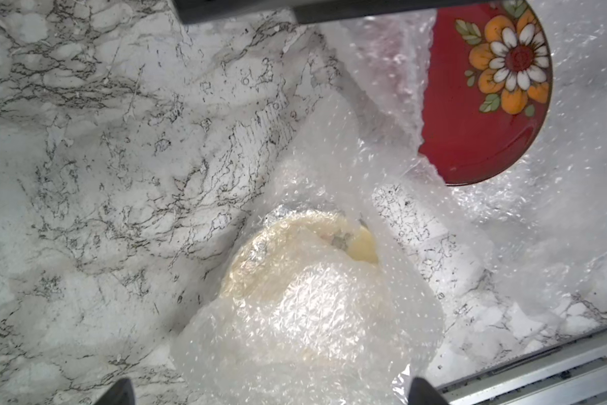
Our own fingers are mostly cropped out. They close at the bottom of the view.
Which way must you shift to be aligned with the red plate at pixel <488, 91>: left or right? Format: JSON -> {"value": "right"}
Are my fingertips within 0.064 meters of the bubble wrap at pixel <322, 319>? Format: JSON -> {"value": false}
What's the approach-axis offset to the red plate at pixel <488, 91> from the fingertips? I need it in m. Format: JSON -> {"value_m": 0.226}
